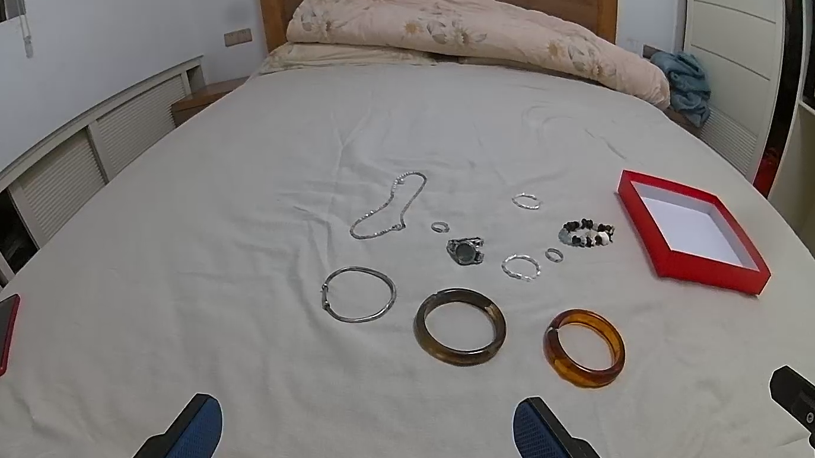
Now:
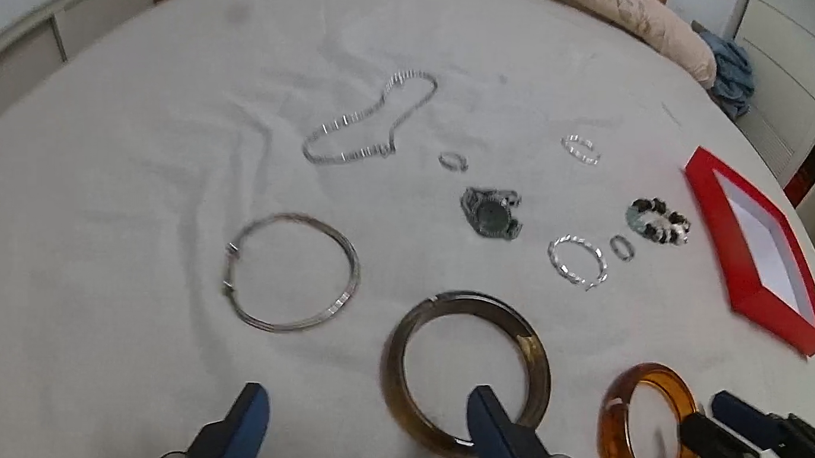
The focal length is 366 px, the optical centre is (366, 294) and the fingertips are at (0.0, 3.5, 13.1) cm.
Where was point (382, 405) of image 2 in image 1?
[418, 345]
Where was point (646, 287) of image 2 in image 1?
[572, 274]
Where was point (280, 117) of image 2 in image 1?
[331, 214]
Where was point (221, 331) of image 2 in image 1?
[328, 326]
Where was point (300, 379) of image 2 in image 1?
[375, 340]
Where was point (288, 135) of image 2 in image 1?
[340, 225]
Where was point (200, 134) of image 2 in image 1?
[282, 228]
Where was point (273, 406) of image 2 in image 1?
[364, 354]
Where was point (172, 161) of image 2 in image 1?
[269, 245]
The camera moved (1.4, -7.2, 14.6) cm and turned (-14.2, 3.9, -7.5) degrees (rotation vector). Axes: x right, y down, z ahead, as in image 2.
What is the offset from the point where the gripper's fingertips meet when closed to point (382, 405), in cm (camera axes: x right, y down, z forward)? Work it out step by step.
Match in image 1: (418, 345)
Lens distortion: small
Without the rotation = (418, 345) rotated by (14.2, -3.9, 7.5) degrees = (391, 259)
Disparity in y = 259 − 405 = -146 px
Pixels from centre = 259 − 294 = -35 px
Depth = (focal length × move down − pixels from centre × move ahead) / disparity = (366 × (-7.2) − (-35) × 14.6) / (-146) = (-2635.2 − (-511)) / (-146) = -2124.2 / (-146) = 14.5 cm
Right of the camera ≈ 0.7 cm
Down from the camera ≈ 4.6 cm
From the fingertips = (right, down, depth) − fingertips = (0.7, 4.6, 14.5) − (0.0, 3.5, 13.1) = (0.7, 1.1, 1.4) cm
Would the fingertips close on that exact spot? maybe
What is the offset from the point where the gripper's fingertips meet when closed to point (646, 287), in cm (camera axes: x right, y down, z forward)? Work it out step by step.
Match in image 1: (572, 274)
Lens distortion: too large to triangulate
Depth by eye ≈ 18.7 cm
Right of the camera ≈ 18.2 cm
Down from the camera ≈ -0.5 cm
From the fingertips = (right, down, depth) − fingertips = (18.2, -0.5, 18.7) − (0.0, 3.5, 13.1) = (18.2, -4.0, 5.6) cm
Would the fingertips close on that exact spot? no
